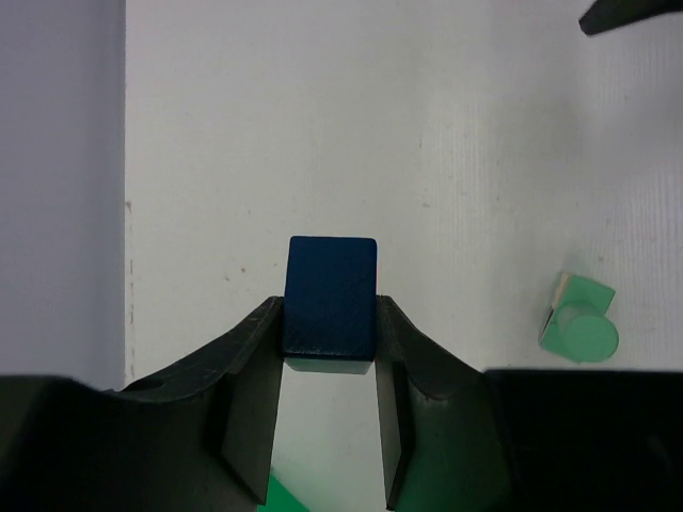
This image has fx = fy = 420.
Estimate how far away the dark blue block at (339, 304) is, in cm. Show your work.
Real span: about 3.1 cm
Edges: (283, 302), (376, 306)
Span in the image = sqrt((376 - 283)^2 + (306 - 302)^2) = 93 px
Depth = focal length * real span / span in the image = 420 * 3.1 / 93 = 14.0 cm
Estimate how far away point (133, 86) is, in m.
0.565
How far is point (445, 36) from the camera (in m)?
0.403
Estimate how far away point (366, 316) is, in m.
0.137
